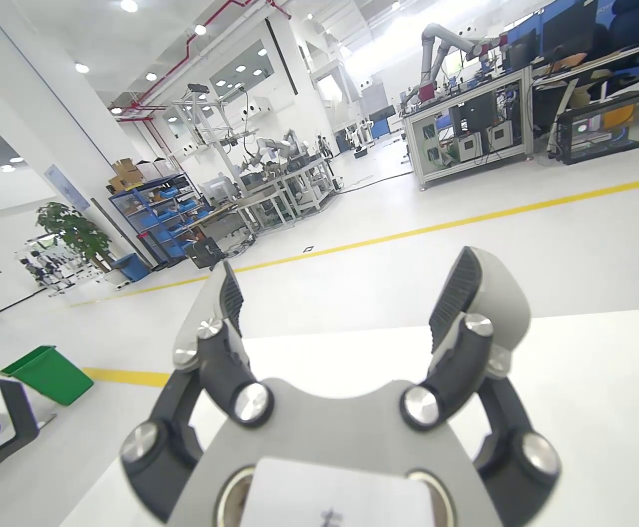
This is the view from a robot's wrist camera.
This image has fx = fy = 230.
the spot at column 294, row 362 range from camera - 0.46m.
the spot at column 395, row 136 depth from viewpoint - 6.37m.
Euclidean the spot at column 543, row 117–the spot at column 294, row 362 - 3.27m.
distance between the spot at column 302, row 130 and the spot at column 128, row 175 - 4.15m.
